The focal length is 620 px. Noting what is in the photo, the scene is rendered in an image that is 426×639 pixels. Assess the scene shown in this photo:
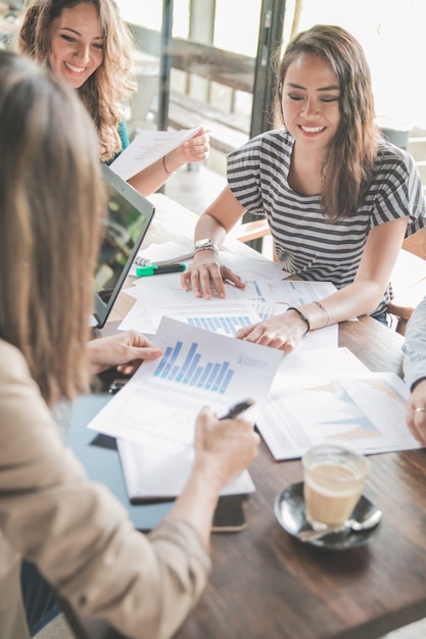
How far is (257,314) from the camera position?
138 centimetres

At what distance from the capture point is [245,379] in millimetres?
1067

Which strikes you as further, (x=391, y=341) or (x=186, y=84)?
(x=186, y=84)

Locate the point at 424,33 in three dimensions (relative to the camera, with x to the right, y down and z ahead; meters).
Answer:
(0.97, -1.31, 2.86)

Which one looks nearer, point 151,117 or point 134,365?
point 134,365

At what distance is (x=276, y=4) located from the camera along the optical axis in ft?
10.0

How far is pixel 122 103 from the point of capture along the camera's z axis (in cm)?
236

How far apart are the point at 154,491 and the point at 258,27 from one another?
293 cm

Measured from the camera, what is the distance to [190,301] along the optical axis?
1423 mm

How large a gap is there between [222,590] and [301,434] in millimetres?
323

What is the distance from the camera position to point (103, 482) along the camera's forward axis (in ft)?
2.85

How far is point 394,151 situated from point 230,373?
90cm

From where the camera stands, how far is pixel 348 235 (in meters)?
1.71

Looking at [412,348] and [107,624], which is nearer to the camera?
[107,624]

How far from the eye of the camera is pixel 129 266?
4.09ft

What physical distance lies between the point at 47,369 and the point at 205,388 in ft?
1.17

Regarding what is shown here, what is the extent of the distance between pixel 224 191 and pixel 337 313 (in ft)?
2.28

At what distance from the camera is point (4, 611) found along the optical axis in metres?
0.82

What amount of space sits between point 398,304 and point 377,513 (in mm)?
999

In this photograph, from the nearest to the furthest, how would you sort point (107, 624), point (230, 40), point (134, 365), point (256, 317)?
point (107, 624)
point (134, 365)
point (256, 317)
point (230, 40)

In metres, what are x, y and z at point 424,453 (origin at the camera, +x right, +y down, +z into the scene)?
(0.33, 0.21, 0.97)

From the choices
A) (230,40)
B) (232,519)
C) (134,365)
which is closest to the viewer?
(232,519)

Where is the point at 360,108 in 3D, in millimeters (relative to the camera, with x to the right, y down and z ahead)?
(378, -542, 1604)
